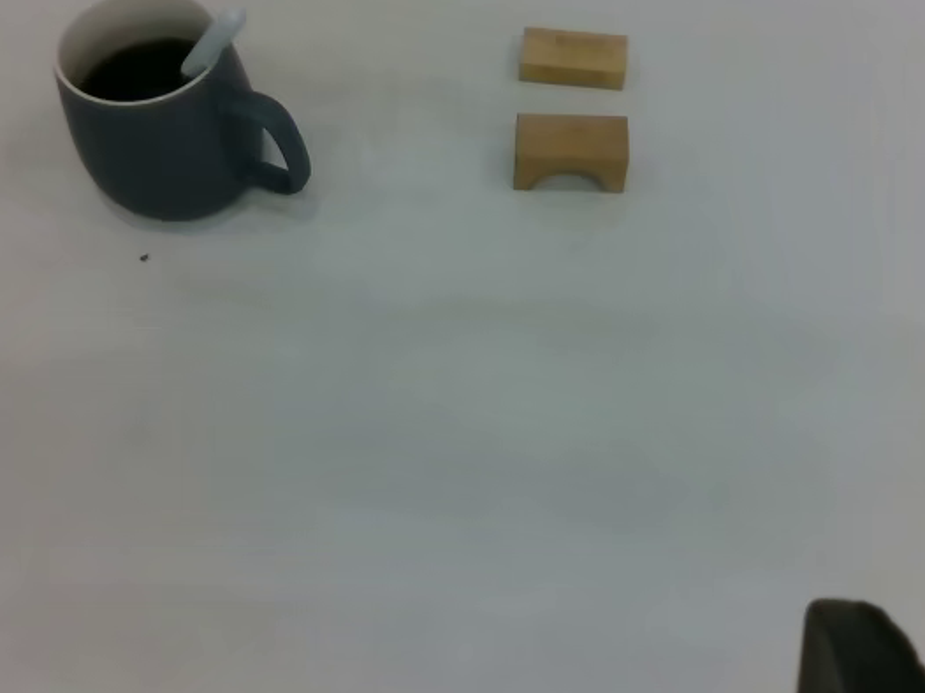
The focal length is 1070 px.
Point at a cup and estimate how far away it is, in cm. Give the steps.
Position in the image: (157, 145)
Edges: (82, 155), (245, 74)
Size in the image = sqrt((245 - 82)**2 + (155 - 74)**2) = 182 px
Actual size ~ 9.1 cm
Depth = focal length * actual size / size in the image = 1070 * 9.1 / 182 = 53.5 cm
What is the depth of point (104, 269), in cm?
55.7
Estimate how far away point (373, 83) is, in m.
0.624
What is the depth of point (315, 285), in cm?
55.5
